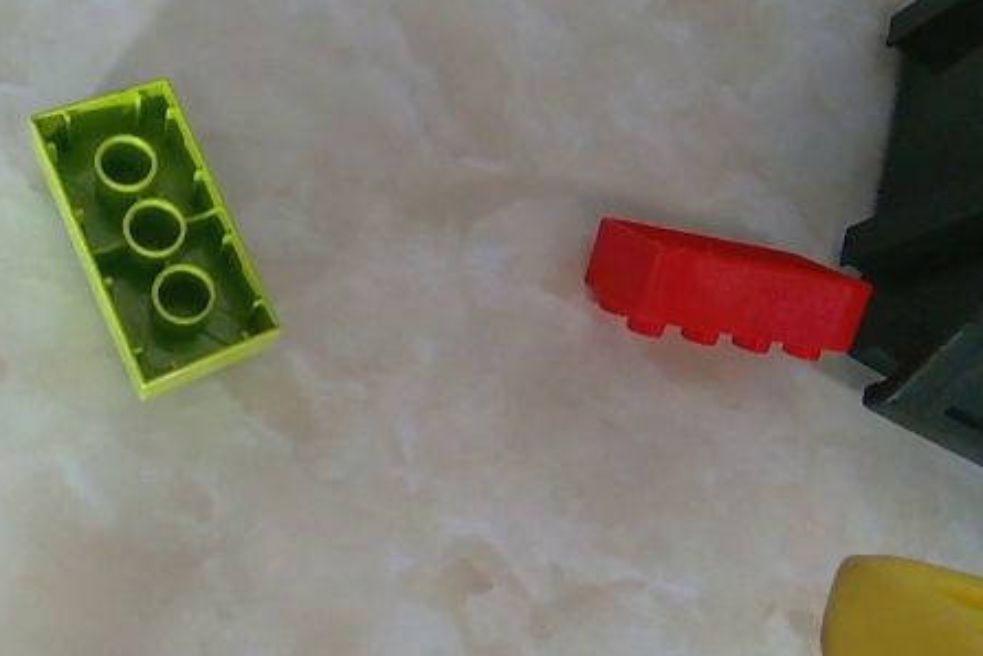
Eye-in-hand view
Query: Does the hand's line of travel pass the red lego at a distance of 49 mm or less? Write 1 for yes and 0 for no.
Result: 0
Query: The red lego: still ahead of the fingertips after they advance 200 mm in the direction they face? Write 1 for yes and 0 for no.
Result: 0
